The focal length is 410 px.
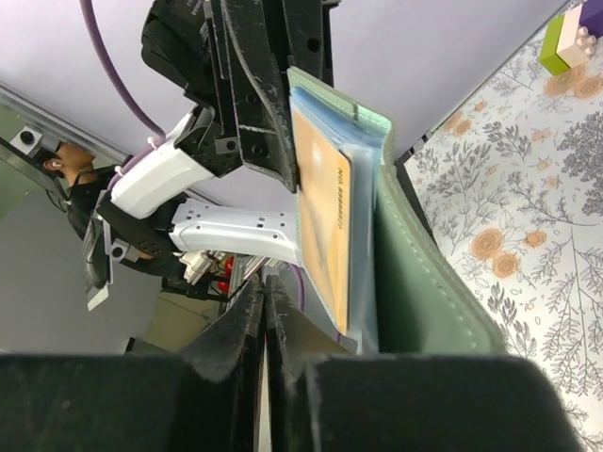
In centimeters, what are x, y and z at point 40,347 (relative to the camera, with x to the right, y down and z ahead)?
(-132.3, 61.5, 194.4)

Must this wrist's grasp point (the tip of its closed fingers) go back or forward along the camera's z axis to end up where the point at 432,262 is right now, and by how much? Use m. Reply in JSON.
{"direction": "back", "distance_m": 0.040}

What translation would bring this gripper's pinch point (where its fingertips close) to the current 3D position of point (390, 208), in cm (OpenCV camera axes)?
(4.1, -2.5, -1.9)

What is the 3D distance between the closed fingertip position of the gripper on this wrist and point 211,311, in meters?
3.249

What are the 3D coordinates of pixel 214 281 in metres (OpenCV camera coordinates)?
(-0.435, 0.273, 1.992)

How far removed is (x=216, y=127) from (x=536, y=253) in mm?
337

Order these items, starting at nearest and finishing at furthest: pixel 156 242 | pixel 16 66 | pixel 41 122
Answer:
pixel 156 242, pixel 16 66, pixel 41 122

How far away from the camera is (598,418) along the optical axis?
0.317 meters

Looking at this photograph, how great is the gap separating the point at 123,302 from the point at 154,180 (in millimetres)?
2095

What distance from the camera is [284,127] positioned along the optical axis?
19.3cm

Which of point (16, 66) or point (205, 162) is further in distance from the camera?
point (16, 66)

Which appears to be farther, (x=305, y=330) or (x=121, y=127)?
(x=121, y=127)

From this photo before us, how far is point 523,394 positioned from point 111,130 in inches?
33.12

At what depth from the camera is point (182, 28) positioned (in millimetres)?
288

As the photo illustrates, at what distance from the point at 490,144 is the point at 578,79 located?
0.112 meters

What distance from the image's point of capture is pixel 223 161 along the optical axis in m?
0.386

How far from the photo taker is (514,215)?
469 mm

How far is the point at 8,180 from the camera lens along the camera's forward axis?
2.732m

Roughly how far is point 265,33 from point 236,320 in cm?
17.0

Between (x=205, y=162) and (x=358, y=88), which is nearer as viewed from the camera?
(x=205, y=162)

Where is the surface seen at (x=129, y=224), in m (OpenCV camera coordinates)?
(-0.224, -0.002, 0.513)

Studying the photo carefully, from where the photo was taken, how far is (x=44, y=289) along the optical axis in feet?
6.826

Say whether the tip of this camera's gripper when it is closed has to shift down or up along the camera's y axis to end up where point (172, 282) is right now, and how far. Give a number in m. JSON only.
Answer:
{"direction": "down", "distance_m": 0.227}

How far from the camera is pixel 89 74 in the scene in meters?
0.689

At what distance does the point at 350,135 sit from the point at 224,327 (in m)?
0.080

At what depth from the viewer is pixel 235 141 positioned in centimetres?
25.2

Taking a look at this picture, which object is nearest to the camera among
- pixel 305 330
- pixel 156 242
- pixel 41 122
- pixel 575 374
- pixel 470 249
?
pixel 305 330
